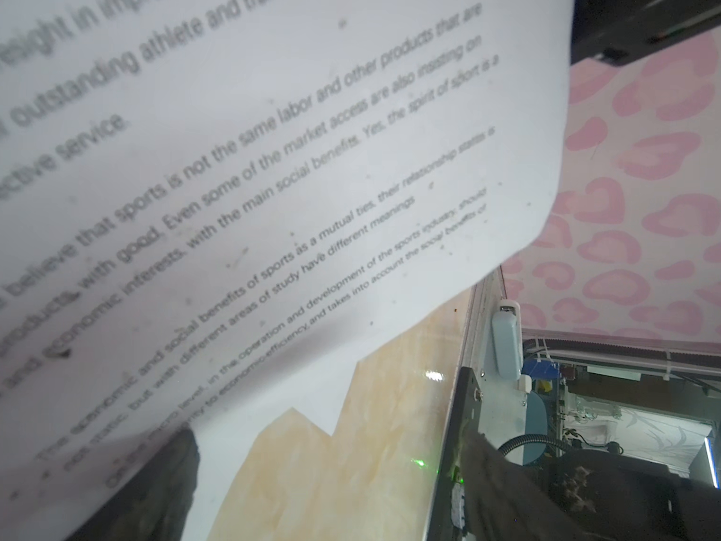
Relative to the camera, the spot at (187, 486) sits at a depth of eight centimetres.
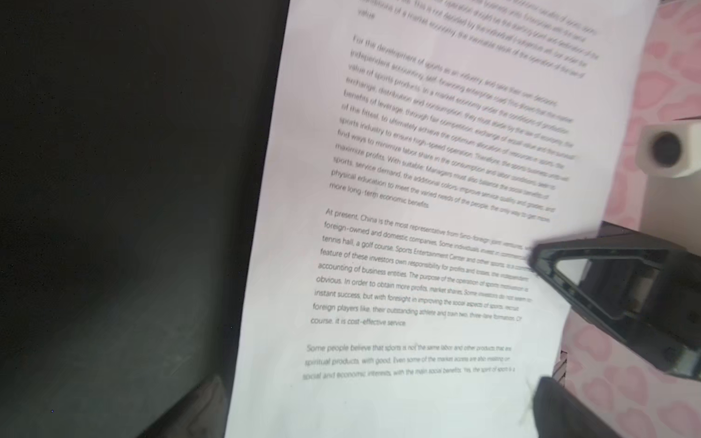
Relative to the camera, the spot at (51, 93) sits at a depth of eleven centimetres.
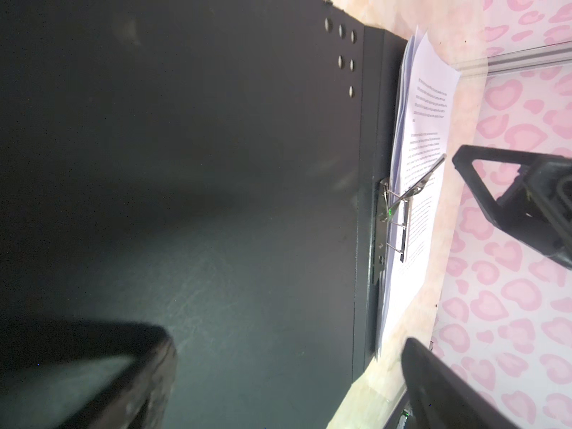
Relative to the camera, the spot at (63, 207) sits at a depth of seven centimetres.
